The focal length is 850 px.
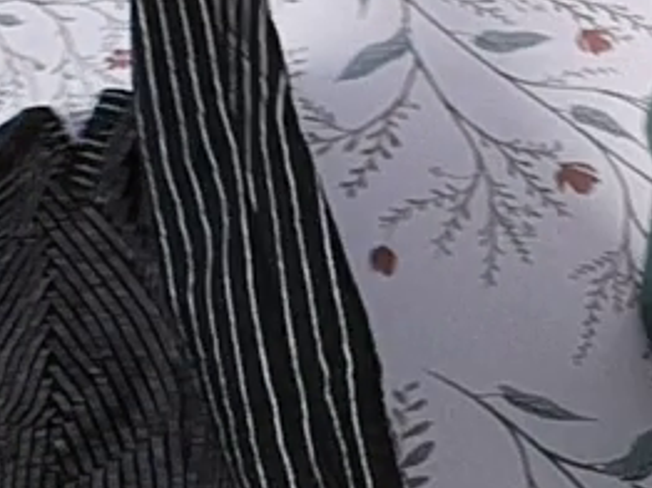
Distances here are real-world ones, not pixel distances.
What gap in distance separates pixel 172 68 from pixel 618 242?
0.15m

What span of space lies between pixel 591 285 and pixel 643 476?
0.216ft

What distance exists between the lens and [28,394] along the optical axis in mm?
262

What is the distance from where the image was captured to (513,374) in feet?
0.81

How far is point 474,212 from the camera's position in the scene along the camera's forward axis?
28.3 centimetres

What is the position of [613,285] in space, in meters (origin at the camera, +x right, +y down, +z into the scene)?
(0.091, 0.012, 0.259)

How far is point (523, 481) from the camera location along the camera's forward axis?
0.743ft

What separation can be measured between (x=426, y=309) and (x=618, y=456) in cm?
7.5

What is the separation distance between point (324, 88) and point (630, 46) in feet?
0.41

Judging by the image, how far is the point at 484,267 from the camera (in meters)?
0.27

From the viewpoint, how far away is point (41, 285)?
11.30 inches

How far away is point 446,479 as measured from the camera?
0.23 meters

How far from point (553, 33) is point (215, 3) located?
0.604ft

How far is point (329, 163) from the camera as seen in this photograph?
30.6 centimetres

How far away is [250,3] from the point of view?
0.622 feet

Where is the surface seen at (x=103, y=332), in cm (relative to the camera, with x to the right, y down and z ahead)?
(-7.3, 2.8, 27.0)

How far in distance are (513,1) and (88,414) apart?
0.24 m

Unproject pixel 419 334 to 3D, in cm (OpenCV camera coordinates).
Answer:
(2.9, 2.8, 25.9)
